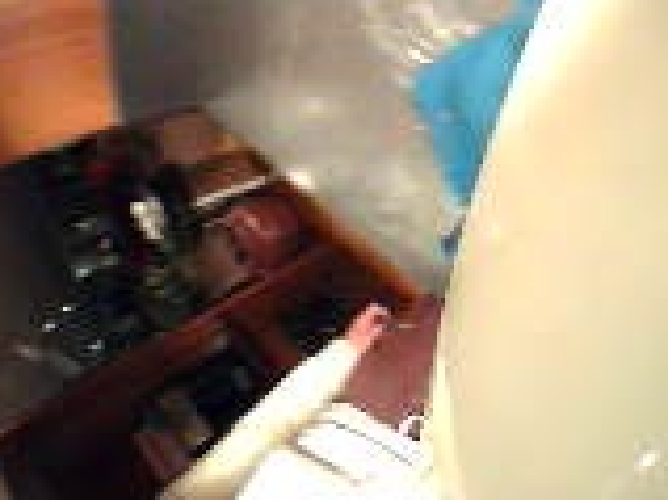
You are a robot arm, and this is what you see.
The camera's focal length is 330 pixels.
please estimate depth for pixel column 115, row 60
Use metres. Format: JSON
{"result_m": 0.510}
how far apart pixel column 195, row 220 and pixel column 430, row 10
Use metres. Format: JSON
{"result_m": 1.896}
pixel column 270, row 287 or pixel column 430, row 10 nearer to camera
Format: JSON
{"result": "pixel column 430, row 10"}
